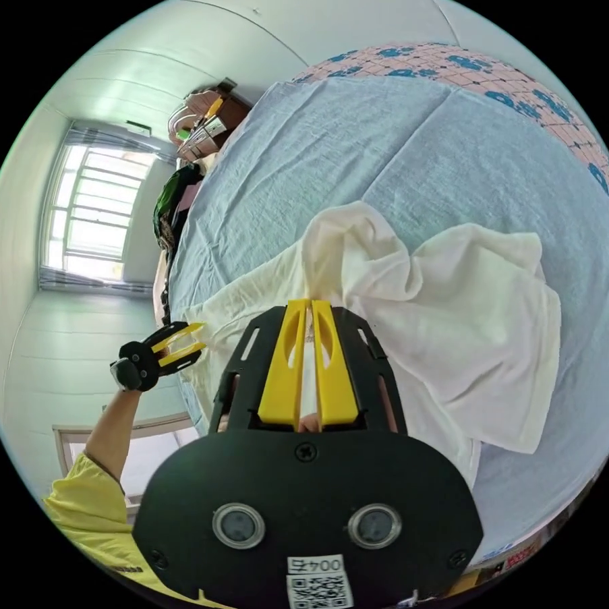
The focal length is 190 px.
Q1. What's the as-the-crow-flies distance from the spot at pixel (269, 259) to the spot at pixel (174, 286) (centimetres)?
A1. 66.9 cm

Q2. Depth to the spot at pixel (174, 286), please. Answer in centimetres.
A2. 74.3 cm

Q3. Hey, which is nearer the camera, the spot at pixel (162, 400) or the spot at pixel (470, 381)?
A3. the spot at pixel (470, 381)

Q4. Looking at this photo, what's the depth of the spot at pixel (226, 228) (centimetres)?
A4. 45.7 cm

